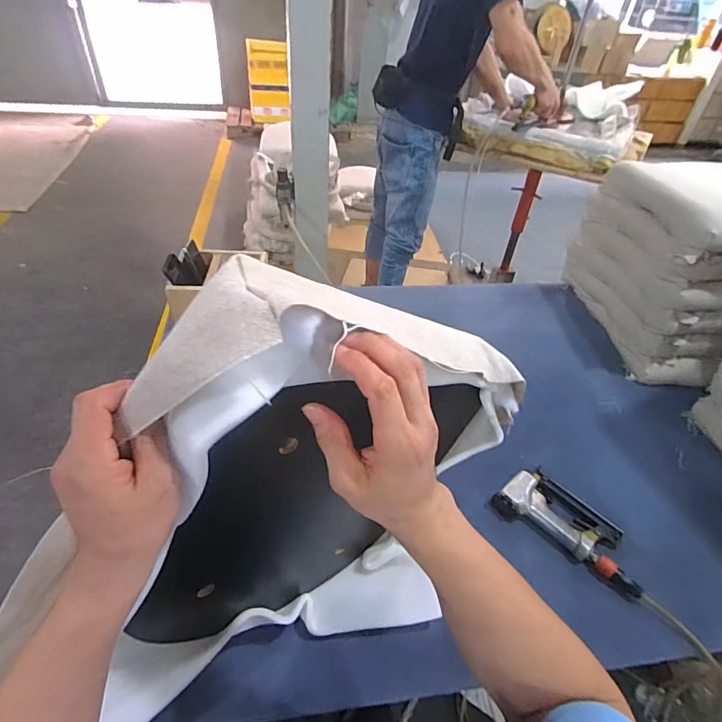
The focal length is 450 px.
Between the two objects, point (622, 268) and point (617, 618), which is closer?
point (617, 618)

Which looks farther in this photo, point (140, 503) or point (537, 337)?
point (537, 337)

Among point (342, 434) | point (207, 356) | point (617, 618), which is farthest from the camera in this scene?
point (617, 618)

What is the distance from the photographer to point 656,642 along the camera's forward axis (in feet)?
2.196

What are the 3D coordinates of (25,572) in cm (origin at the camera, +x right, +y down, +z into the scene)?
(-28.3, 17.9, 37.9)

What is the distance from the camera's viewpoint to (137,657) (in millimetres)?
530

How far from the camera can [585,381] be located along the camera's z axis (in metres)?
1.090

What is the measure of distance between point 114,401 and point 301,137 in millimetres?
1481

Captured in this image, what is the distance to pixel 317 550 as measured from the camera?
70.4 centimetres

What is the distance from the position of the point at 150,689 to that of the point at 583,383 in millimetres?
1022

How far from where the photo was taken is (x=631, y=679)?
1.252m

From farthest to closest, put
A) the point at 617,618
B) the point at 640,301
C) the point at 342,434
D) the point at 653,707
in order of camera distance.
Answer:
the point at 653,707, the point at 640,301, the point at 617,618, the point at 342,434

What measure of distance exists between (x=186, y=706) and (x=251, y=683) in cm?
8.5

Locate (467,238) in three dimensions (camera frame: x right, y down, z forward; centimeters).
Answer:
(58.5, -67.1, 245.5)

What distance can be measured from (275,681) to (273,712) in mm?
36

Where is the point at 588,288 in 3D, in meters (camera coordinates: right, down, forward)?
(0.655, -0.209, 1.291)

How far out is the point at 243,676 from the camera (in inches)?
24.63

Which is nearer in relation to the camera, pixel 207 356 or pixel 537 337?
pixel 207 356

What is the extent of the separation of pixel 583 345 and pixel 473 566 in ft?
3.279

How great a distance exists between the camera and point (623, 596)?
716 millimetres

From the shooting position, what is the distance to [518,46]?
1.199 metres

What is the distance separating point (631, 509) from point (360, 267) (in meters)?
1.663

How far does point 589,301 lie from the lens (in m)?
1.298
